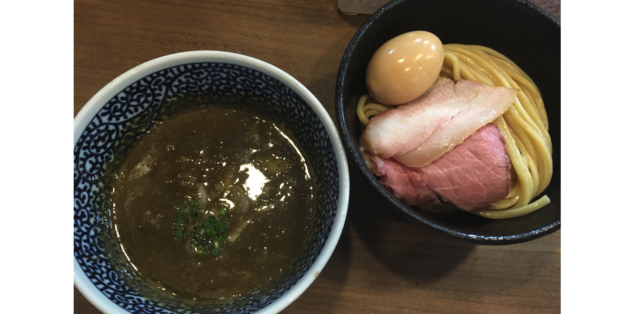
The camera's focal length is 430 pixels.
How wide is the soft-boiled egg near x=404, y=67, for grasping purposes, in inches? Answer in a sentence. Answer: For the soft-boiled egg near x=404, y=67, the width is 1.6in.
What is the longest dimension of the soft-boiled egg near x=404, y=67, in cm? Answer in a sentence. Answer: The estimate for the length of the soft-boiled egg near x=404, y=67 is 5.8cm.
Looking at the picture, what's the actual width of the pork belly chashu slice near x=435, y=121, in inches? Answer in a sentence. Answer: The breadth of the pork belly chashu slice near x=435, y=121 is about 1.6in.
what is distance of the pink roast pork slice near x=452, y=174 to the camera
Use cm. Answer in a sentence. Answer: Relative to the camera, the pink roast pork slice near x=452, y=174 sits at a depth of 27.4cm.
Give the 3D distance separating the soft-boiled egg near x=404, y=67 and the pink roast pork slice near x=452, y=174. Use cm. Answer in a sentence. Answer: The vector from the soft-boiled egg near x=404, y=67 to the pink roast pork slice near x=452, y=174 has a length of 7.5cm.
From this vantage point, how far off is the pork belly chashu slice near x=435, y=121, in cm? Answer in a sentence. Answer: Seen from the camera, the pork belly chashu slice near x=435, y=121 lies at a depth of 27.7cm.
